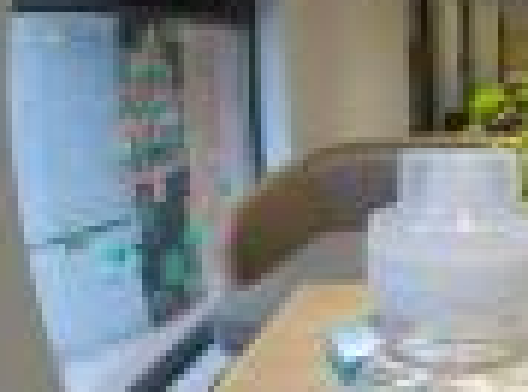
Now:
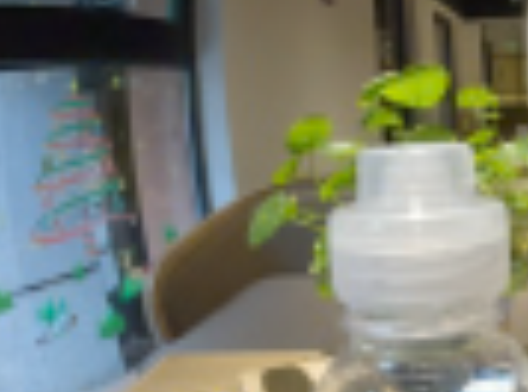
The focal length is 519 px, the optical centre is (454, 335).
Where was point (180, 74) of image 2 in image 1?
[242, 33]
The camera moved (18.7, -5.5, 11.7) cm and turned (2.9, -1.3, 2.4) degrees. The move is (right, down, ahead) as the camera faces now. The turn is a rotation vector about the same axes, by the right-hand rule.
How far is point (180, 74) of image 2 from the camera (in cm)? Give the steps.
Same point in image 1: (242, 33)
Lens distortion: too large to triangulate
Depth by eye ~ 143.0 cm
